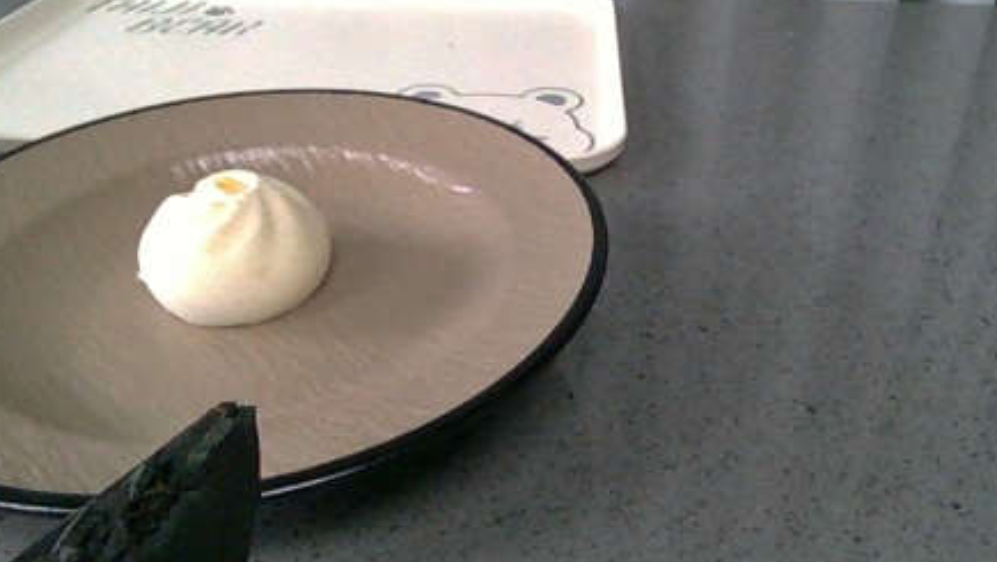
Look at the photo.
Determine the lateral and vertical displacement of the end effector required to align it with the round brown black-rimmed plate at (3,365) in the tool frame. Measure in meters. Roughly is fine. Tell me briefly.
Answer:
Go 0.16 m left and 0.09 m down.
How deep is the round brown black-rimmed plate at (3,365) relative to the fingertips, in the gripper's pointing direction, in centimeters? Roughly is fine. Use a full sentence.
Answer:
Moving straight along its axis, the tool tip reaches the level of the round brown black-rimmed plate at (3,365) after 12 cm.
